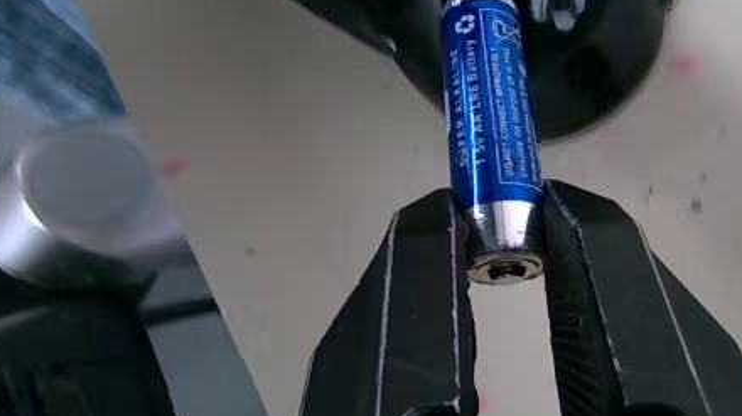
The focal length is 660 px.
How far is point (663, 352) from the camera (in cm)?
6.3
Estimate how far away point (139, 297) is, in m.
0.34
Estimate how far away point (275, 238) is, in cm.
17.1
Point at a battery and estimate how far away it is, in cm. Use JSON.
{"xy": [488, 101], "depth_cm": 10.7}
